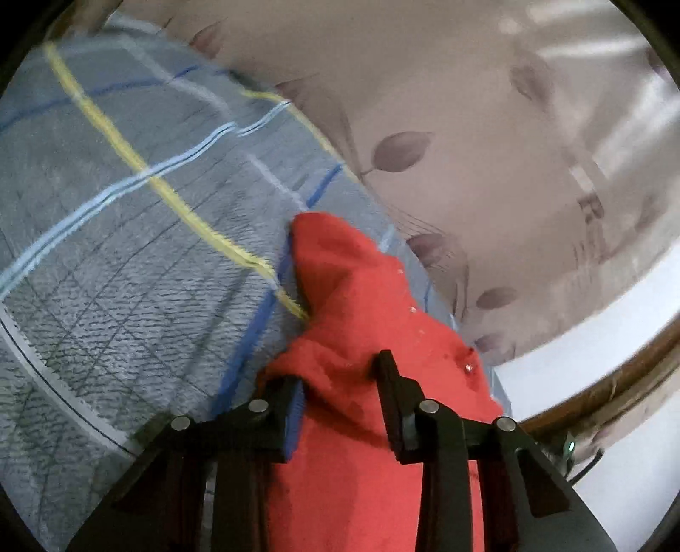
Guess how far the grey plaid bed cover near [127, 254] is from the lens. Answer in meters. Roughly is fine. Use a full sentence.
The grey plaid bed cover near [127, 254] lies at roughly 0.08 m from the camera.
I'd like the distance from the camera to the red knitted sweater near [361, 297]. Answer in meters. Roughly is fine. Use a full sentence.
The red knitted sweater near [361, 297] is at a depth of 0.14 m.
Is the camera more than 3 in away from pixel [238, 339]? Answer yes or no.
yes
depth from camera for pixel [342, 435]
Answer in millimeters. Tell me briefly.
The range from the camera to pixel [342, 435] is 109 mm.
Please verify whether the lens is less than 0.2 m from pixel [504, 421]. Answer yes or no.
yes
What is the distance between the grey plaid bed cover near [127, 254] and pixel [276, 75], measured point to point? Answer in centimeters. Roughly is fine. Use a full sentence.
The segment joining the grey plaid bed cover near [127, 254] and pixel [276, 75] has a length of 30 cm.
